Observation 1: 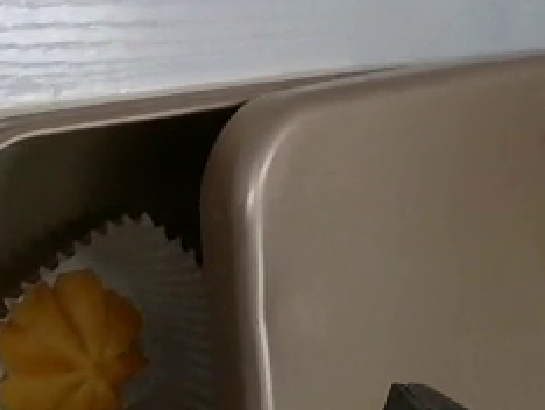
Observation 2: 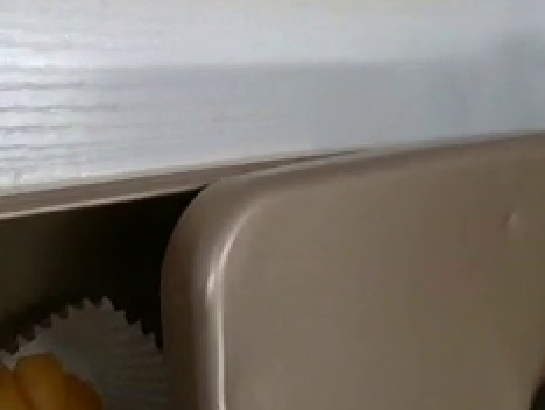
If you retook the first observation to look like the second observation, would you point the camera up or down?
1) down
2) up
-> 2
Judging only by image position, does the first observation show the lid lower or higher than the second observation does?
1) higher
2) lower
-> 1
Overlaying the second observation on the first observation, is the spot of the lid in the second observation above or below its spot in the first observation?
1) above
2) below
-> 2
